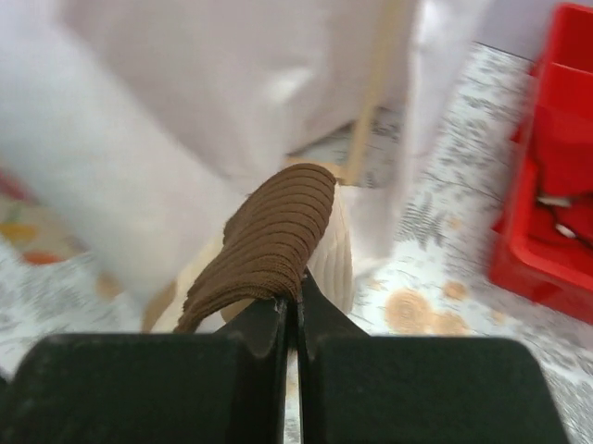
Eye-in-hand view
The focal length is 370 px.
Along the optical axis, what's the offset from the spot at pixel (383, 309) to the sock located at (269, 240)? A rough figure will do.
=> -24 cm
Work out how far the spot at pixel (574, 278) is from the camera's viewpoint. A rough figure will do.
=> 29 cm
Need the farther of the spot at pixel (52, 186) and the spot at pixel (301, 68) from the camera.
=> the spot at pixel (301, 68)
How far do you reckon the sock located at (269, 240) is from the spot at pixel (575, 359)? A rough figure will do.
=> 36 cm
